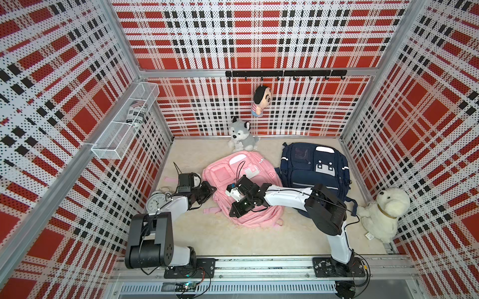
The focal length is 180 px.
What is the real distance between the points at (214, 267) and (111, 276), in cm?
41.4
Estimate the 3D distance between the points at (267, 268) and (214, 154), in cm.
68.0
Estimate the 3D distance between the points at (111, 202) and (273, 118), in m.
0.951
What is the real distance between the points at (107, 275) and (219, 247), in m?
0.439
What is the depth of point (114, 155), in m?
0.636
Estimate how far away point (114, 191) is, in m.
0.760
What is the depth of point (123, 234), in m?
0.810
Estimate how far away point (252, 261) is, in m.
0.782
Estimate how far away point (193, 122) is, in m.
1.198
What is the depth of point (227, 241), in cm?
82.6
